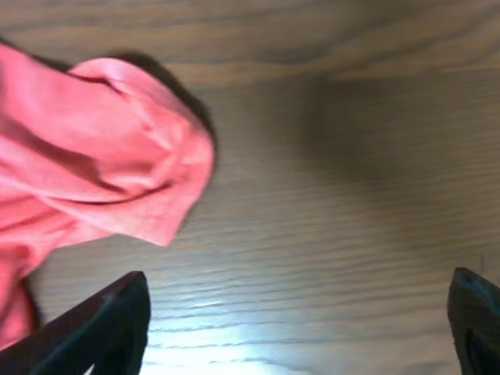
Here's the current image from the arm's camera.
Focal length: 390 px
Test item: indicate whether the red fabric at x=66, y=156 is located left or right of the gripper.
Answer:
left
The red fabric: still ahead of the fingertips after they advance 8 inches in the direction they face?
Answer:
no
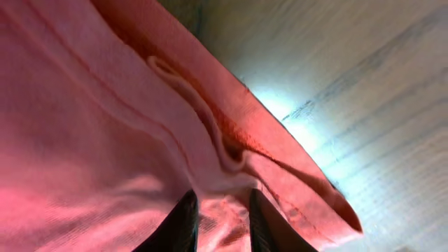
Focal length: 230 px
Test item: indicate whether the red fabric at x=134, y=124 is located left or right of the gripper.
Answer:
left
